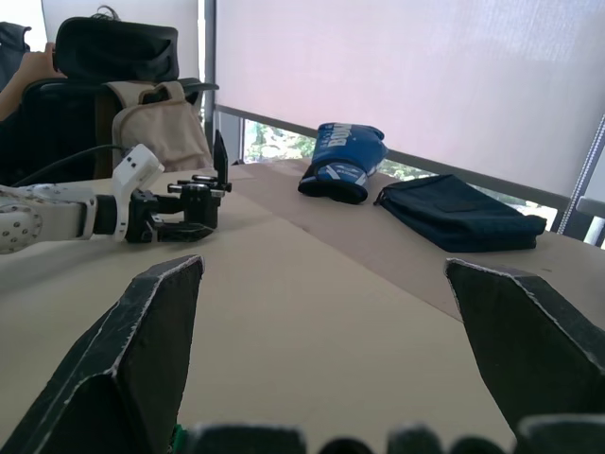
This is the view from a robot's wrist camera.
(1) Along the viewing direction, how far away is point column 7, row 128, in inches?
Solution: around 36.9 inches
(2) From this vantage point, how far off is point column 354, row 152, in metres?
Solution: around 0.791 metres
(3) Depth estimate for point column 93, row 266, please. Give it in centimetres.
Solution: around 41.1 centimetres
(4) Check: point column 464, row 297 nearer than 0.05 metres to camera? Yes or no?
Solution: no
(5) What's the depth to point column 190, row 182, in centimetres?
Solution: around 51.2 centimetres
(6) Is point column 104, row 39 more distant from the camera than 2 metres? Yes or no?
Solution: no
